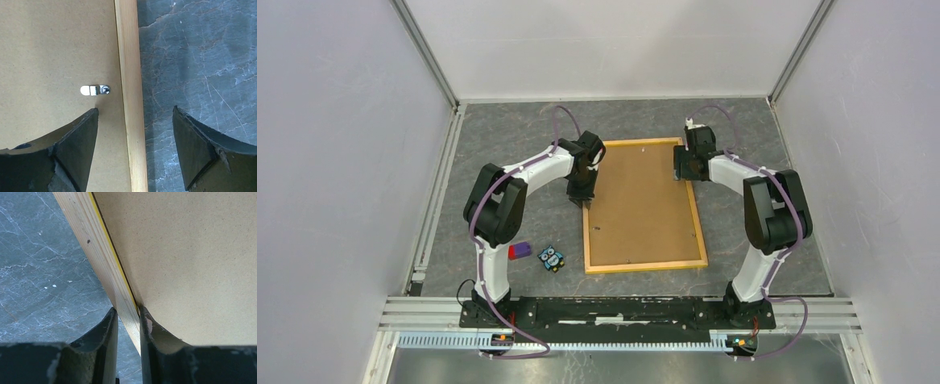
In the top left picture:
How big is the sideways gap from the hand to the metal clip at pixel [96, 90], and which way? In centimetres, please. 3.3 centimetres left.
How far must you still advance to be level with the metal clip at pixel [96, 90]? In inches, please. 0.7 inches or so.
